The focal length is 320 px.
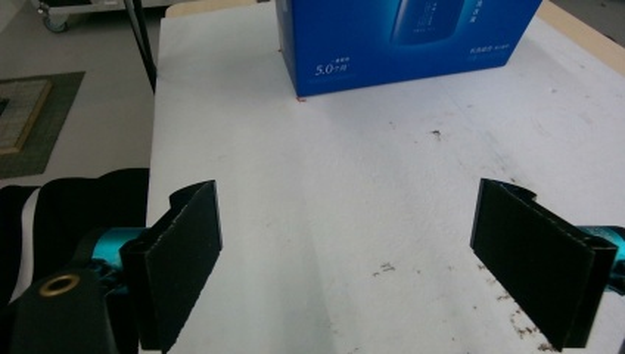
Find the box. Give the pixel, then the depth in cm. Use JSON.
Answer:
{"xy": [398, 36], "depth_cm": 29.7}

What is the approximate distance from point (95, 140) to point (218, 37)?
121.5cm

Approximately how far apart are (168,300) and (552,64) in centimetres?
45.8

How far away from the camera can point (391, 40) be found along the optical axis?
0.299 meters

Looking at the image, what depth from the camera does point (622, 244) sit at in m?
0.071

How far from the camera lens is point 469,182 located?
0.862 feet

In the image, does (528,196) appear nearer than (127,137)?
Yes

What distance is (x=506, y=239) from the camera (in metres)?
0.088

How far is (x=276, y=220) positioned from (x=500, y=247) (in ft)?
0.565

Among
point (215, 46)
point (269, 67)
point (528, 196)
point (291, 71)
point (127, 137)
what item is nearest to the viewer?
point (528, 196)

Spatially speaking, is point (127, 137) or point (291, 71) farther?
point (127, 137)

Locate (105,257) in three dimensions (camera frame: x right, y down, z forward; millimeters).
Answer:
(-45, 18, 70)

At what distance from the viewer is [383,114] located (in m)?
0.314

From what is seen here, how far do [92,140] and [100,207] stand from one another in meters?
1.194

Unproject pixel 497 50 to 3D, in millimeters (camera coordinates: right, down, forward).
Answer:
(199, -136, 340)

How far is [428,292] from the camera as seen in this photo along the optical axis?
0.209 meters

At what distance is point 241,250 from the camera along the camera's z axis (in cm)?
22.8

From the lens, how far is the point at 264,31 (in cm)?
40.7
